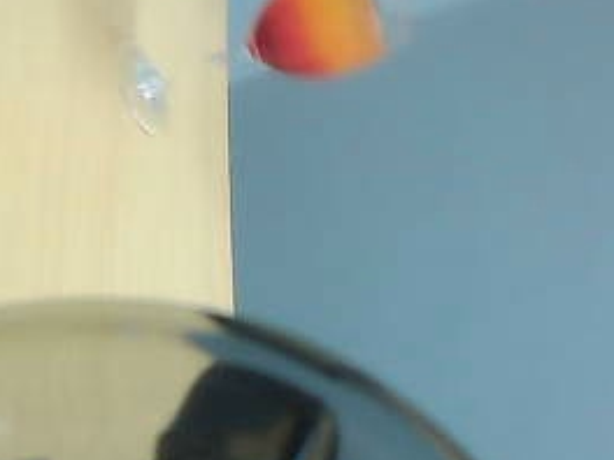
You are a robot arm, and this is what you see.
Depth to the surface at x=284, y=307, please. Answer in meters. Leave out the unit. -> 2.06
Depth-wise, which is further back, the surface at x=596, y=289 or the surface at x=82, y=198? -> surface at x=596, y=289
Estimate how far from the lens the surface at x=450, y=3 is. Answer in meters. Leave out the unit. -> 2.39
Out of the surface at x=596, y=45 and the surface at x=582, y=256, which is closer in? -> surface at x=582, y=256
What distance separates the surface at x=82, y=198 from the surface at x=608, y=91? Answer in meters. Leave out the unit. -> 1.63
